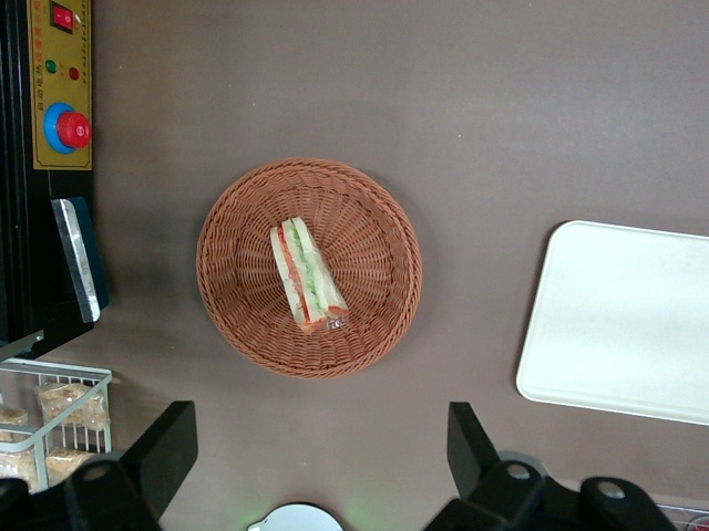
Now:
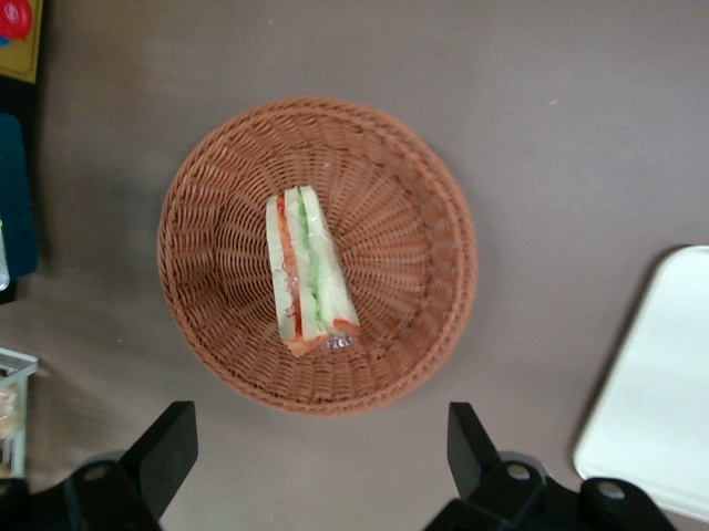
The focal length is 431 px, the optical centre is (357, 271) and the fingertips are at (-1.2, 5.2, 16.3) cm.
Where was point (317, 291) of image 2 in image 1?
[315, 290]
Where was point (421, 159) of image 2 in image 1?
[372, 191]
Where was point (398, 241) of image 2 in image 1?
[366, 246]
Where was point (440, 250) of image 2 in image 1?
[396, 249]
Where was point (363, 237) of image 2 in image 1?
[341, 247]
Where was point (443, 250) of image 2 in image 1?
[398, 248]
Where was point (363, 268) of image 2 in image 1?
[345, 268]
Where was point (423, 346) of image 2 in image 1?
[395, 317]
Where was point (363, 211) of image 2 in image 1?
[339, 229]
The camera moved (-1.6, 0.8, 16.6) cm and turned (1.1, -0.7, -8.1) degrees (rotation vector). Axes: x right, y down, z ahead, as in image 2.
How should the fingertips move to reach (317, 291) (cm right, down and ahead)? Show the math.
In image 1: (315, 290)
Lens distortion: small
With the camera's turn undone = (315, 290) rotated by (-1.1, 0.7, 8.1) degrees = (317, 293)
Shift in y = 293 − 291 = 2 px, too small to triangulate
Depth ≈ 34.0 cm
Right of the camera = (x − centre x) × depth ÷ focal length = (317 − 357) × 34.0 ÷ 431 = -3.2 cm
Down from the camera = (y − centre y) × depth ÷ focal length = (291 − 271) × 34.0 ÷ 431 = 1.6 cm
From the fingertips = (right, down, depth) − fingertips = (-3.2, 1.6, 34.0) − (-1.2, 5.2, 16.3) = (-2.0, -3.6, 17.7) cm
Between the fingers? no
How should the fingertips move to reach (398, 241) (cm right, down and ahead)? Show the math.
In image 1: (366, 246)
Lens distortion: small
With the camera's turn undone = (366, 246) rotated by (-1.1, 0.7, 8.1) degrees = (374, 256)
Shift in x = 374 − 398 = -24 px
Pixels from centre = 374 − 357 = 17 px
Depth = (focal length × move right − pixels from centre × move ahead) ÷ shift = (431 × (-1.6) − 17 × 16.6) ÷ (-24) = (-689.6 − 282.2) ÷ (-24) = -971.8 ÷ (-24) = 40.5 cm
Right of the camera = (x − centre x) × depth ÷ focal length = (398 − 357) × 40.5 ÷ 431 = 3.9 cm
Down from the camera = (y − centre y) × depth ÷ focal length = (241 − 271) × 40.5 ÷ 431 = -2.8 cm
From the fingertips = (right, down, depth) − fingertips = (3.9, -2.8, 40.5) − (-1.2, 5.2, 16.3) = (5.1, -8.0, 24.2) cm
Between the fingers? no
